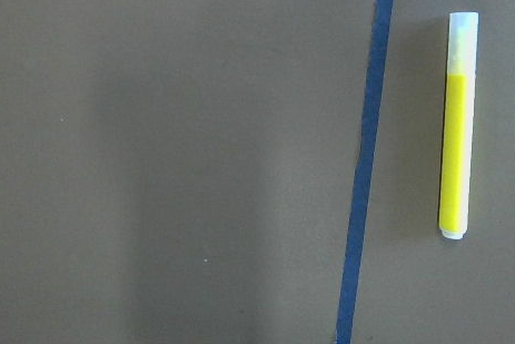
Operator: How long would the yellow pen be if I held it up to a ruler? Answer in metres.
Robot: approximately 0.133 m
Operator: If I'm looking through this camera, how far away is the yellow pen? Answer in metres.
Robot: approximately 0.294 m
